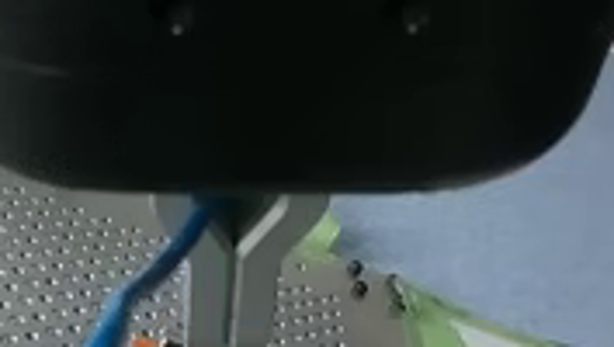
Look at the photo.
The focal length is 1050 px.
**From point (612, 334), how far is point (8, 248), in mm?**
468 millimetres

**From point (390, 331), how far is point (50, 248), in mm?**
230 millimetres

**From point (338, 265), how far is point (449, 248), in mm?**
137 millimetres

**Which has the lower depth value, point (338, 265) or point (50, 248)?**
Point (50, 248)

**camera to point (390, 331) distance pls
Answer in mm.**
698 millimetres

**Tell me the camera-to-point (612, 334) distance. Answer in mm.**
827 millimetres

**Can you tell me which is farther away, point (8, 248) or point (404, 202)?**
Point (404, 202)

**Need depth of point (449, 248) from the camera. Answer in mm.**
864 millimetres

